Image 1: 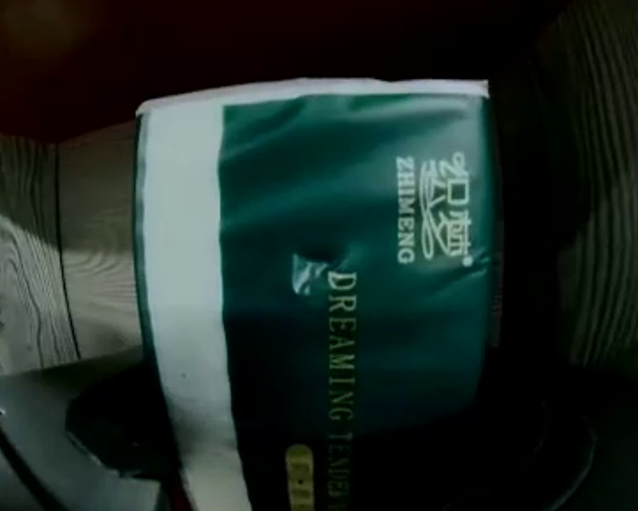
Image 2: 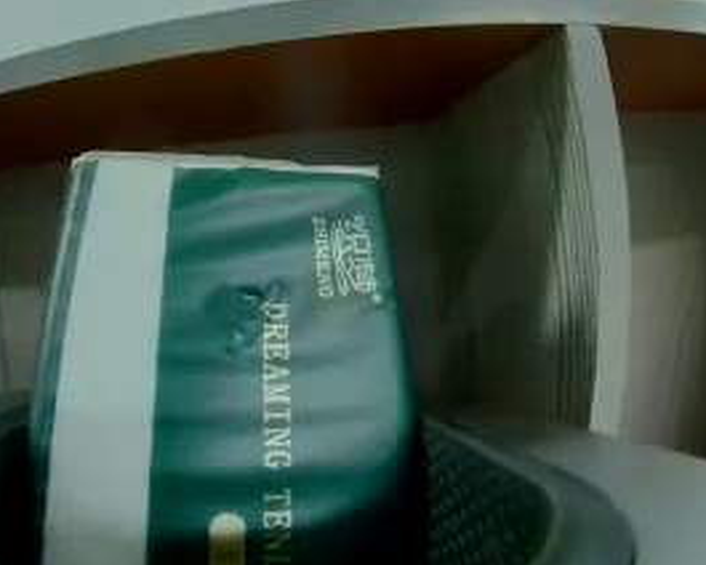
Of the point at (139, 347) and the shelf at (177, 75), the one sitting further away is the shelf at (177, 75).
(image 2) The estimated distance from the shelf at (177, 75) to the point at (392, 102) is 10.4cm.
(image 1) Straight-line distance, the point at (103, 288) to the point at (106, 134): 10.2cm.
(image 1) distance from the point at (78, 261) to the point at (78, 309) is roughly 3.7cm
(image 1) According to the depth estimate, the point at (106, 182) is 13.9cm from the camera.
